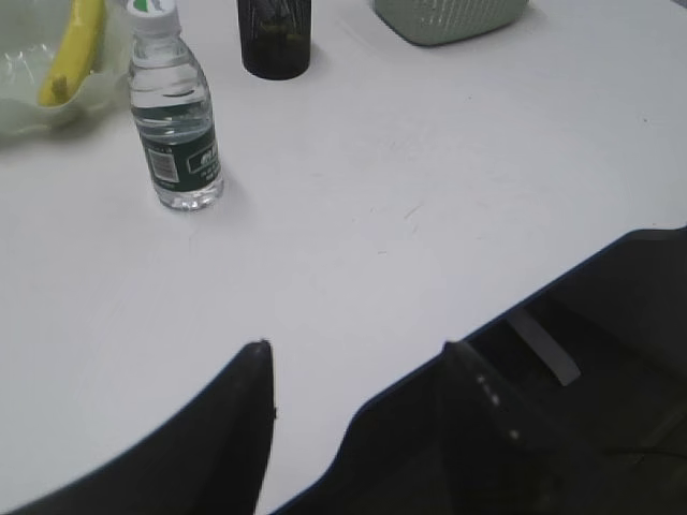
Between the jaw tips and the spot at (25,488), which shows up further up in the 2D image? The jaw tips
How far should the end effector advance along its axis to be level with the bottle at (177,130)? About 29.3 cm
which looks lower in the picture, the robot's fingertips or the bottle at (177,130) The robot's fingertips
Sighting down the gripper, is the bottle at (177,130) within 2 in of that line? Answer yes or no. No
